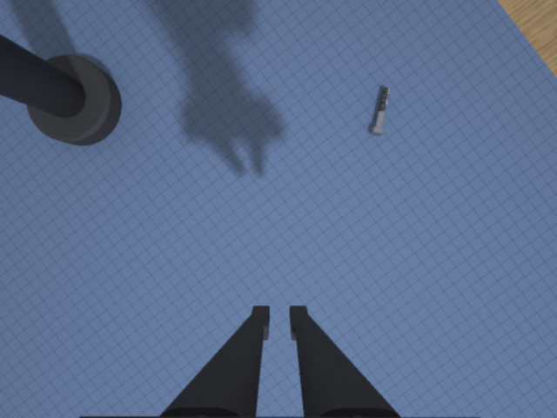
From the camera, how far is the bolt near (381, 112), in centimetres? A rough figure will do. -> It's about 24 cm away.
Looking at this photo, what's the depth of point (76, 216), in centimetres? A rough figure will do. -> I'd say 26 cm.
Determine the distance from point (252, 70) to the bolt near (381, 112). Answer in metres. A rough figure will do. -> 0.14 m or so.
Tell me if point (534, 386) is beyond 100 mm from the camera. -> yes
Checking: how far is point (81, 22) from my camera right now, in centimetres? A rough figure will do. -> Roughly 26 cm.
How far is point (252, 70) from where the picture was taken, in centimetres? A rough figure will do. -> Point (252, 70) sits about 26 cm away.
